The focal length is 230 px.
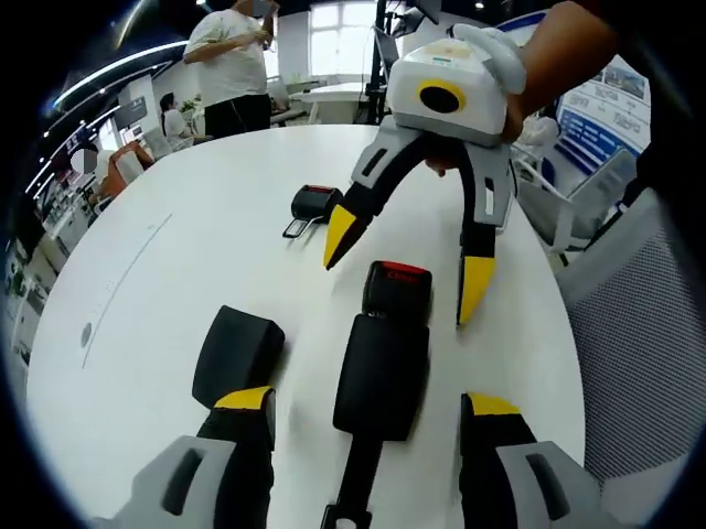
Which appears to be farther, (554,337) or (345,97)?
(345,97)

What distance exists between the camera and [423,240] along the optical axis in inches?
9.46

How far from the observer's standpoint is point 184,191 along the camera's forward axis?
1.105 ft

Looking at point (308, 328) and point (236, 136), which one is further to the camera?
point (236, 136)

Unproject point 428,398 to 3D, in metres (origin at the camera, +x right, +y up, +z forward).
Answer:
(0.044, -0.077, 0.144)

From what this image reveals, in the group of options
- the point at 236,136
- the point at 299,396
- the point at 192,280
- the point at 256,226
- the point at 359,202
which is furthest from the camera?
the point at 236,136

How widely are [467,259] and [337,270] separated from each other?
0.115 meters

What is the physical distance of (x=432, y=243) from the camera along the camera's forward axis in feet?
0.784

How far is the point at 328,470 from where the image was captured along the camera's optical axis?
0.370ft

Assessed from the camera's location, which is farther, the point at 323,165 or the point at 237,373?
the point at 323,165

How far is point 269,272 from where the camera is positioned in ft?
0.685

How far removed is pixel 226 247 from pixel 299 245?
0.293ft

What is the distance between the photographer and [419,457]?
0.118m

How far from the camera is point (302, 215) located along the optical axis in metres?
0.247

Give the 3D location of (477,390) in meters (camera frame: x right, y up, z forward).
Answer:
(0.083, -0.077, 0.146)

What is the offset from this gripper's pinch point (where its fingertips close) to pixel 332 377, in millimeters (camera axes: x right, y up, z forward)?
(-25, -5, 37)

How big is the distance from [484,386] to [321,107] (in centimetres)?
235.6

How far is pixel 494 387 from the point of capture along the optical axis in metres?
0.146

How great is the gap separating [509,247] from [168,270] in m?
0.413

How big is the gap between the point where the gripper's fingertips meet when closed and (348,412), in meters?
0.018

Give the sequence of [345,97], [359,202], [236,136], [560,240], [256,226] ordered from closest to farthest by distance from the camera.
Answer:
[359,202] → [256,226] → [236,136] → [560,240] → [345,97]

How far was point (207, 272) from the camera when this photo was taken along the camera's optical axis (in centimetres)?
20.8

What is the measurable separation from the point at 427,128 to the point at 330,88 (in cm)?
202.2

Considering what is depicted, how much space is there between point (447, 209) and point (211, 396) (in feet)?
1.031

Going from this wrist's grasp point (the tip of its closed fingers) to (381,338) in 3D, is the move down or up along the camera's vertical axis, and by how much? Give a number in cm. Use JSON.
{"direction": "up", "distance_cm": 2.7}

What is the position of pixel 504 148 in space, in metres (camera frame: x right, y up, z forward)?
(0.100, 0.099, 0.124)

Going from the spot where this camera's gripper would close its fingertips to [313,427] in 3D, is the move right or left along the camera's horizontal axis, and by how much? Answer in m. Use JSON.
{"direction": "left", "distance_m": 0.036}
